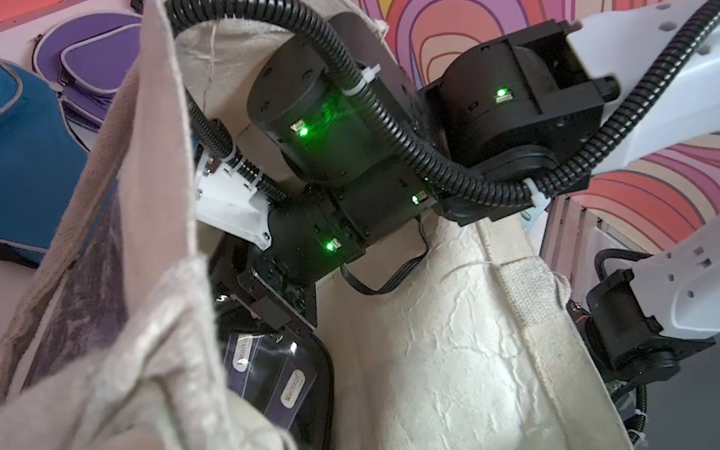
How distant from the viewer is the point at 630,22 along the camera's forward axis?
0.24 metres

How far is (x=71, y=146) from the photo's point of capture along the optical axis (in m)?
0.37

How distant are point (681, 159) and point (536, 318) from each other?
55.7 cm

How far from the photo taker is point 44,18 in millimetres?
491

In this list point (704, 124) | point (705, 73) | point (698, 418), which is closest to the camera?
point (705, 73)

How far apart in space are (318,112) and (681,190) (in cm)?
71.9

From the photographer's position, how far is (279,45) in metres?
0.17

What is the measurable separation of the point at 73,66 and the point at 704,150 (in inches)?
32.17

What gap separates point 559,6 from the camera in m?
0.63

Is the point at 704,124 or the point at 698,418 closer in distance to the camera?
the point at 704,124

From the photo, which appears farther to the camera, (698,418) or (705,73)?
(698,418)

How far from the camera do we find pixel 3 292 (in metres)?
0.31

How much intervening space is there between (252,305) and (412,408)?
120 mm

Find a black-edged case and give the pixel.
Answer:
(296, 380)

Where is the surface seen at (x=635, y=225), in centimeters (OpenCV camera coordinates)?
(42.1, 0.3, 77.3)

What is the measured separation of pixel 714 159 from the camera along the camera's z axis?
0.68m

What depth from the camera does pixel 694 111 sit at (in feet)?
0.80

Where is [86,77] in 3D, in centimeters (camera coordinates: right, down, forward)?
(-31.2, -15.8, 44.0)
